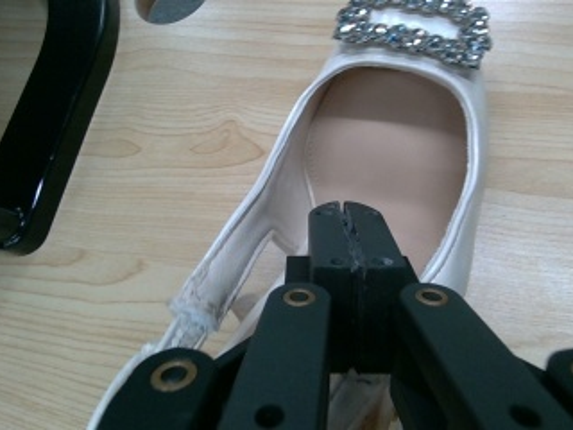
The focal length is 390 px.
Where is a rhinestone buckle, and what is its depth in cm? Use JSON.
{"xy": [461, 51], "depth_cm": 14.9}
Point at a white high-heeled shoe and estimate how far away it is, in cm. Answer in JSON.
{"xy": [382, 144], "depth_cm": 17.6}
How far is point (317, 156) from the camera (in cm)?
18.2
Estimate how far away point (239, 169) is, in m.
0.188
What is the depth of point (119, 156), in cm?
20.4
